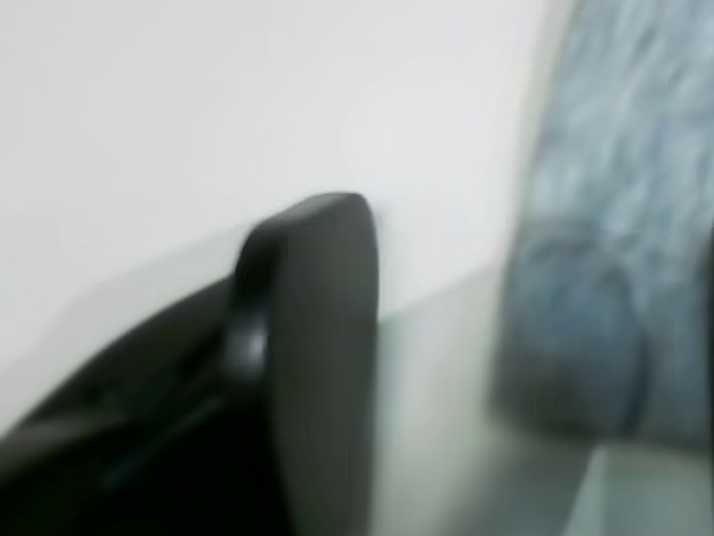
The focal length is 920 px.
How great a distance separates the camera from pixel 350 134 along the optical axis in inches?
5.08

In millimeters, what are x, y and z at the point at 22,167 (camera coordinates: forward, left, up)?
(121, 38, 12)

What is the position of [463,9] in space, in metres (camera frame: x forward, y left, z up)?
(0.132, -0.016, 0.037)

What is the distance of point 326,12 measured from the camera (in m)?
0.128

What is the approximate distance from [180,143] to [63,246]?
0.061 ft

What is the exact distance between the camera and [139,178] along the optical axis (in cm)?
12.3

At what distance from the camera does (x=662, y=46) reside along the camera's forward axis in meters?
0.136

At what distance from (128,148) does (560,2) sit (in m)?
0.063

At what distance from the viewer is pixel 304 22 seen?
0.128m

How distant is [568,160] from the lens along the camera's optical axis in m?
0.133

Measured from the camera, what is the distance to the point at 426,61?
0.131 meters

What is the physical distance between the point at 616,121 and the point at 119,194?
68 millimetres

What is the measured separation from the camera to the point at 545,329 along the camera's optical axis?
0.430 feet

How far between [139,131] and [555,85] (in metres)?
0.057

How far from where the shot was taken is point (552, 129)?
0.133 metres

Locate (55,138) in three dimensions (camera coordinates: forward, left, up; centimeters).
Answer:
(12.2, 3.4, 1.5)
